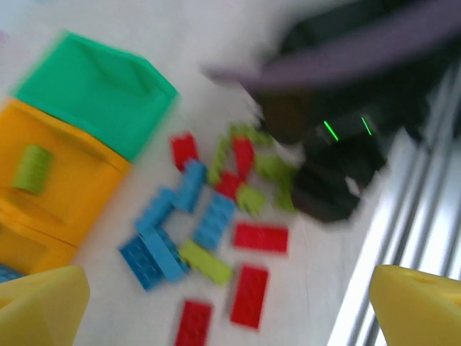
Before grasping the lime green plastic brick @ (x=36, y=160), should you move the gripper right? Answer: no
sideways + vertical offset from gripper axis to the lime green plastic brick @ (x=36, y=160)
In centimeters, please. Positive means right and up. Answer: [-26.4, -8.1]
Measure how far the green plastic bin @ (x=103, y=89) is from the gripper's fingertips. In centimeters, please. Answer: 44.5
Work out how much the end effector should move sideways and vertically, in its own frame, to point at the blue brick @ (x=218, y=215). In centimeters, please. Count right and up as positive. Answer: [-1.0, -12.2]
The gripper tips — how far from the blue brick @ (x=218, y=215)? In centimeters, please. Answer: 24.8
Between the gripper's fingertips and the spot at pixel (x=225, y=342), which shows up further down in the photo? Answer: the spot at pixel (x=225, y=342)
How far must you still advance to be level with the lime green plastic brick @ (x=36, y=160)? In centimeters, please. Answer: 29.1
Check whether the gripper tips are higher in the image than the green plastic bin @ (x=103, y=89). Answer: no
